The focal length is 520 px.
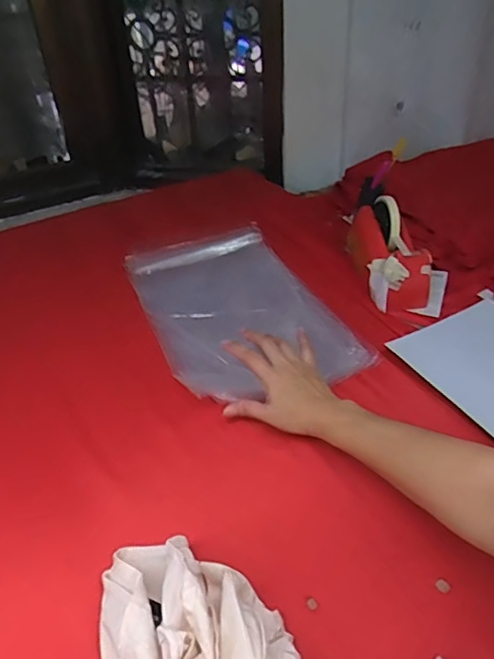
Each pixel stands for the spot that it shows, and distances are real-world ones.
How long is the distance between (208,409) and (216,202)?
20.87 inches

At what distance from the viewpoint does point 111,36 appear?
3.941 feet

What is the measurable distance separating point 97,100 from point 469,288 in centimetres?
97.0

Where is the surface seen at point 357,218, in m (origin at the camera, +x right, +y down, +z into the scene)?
(0.184, -0.185, 0.858)

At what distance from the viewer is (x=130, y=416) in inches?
25.15

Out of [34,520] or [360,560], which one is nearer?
[360,560]

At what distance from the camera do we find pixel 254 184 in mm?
1110

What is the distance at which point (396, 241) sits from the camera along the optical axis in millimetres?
770

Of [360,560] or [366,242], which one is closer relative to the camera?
[360,560]

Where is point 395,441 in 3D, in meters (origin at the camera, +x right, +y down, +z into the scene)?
(0.146, 0.110, 0.509)

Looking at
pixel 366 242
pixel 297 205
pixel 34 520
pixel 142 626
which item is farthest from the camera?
pixel 297 205

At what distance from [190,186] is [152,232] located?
0.13 metres

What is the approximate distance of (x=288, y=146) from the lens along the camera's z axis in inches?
47.08

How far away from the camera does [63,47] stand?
45.54 inches

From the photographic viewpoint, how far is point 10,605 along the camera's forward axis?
485 mm

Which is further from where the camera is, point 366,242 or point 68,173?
point 68,173

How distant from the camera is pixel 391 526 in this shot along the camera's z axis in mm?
504

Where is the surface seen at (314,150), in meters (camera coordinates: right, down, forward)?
(0.152, -0.402, 1.153)

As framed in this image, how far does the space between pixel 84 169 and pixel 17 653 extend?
1145 mm

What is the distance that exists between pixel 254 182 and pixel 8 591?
0.88 meters

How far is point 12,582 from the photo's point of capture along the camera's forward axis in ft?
1.64

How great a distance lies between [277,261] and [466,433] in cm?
41.0

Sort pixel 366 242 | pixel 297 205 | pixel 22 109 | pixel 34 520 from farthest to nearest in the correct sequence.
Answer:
pixel 22 109 > pixel 297 205 > pixel 366 242 > pixel 34 520
